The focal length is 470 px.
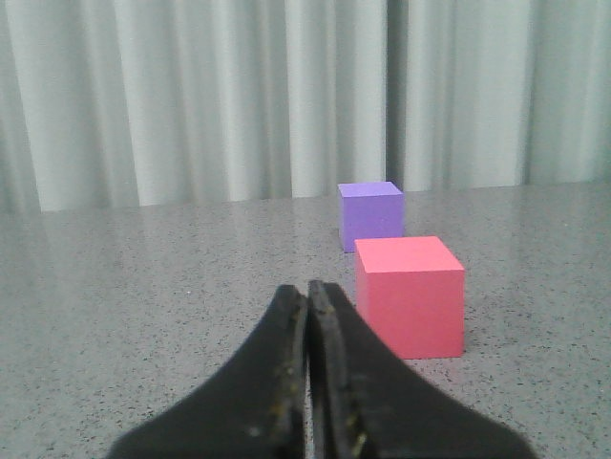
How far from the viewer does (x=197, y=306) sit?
0.385 metres

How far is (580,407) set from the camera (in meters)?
0.252

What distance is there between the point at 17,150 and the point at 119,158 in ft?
0.473

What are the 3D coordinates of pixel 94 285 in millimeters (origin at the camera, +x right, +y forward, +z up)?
(-196, 437, -72)

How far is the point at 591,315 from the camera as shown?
345 mm

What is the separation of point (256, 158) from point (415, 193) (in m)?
0.250

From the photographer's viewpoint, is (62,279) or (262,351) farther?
(62,279)

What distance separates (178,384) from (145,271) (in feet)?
0.661

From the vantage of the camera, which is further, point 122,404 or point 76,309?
point 76,309

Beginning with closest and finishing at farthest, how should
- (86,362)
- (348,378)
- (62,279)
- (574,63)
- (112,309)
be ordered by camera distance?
(348,378) → (86,362) → (112,309) → (62,279) → (574,63)

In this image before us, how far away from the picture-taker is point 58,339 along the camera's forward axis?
0.344 metres

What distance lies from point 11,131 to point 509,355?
2.354ft

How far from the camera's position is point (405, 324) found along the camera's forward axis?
0.969ft

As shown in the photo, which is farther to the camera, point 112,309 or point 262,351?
point 112,309

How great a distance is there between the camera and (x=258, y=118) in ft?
2.336

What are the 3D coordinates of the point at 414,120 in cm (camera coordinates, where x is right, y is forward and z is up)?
(16.4, 70.9, 13.2)

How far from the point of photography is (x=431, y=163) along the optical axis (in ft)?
2.411

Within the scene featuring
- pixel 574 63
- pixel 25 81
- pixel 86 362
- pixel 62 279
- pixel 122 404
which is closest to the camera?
pixel 122 404

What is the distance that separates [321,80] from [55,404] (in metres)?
0.544

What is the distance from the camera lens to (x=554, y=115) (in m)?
0.737

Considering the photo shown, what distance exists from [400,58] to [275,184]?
0.268 m

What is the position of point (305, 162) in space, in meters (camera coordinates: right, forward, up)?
(-0.001, 0.711, 0.070)

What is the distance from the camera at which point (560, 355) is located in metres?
0.298
